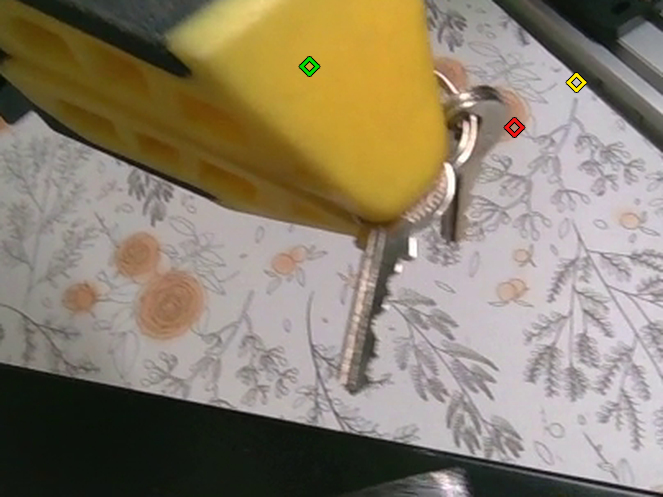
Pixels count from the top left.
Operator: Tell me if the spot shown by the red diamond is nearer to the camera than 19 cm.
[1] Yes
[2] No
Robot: [2] No
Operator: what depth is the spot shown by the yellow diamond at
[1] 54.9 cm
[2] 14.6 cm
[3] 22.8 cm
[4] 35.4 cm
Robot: [4] 35.4 cm
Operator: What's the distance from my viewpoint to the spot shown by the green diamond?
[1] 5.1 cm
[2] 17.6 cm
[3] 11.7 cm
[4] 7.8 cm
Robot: [4] 7.8 cm
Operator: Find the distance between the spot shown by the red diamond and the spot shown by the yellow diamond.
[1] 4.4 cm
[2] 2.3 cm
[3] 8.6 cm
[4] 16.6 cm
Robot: [1] 4.4 cm
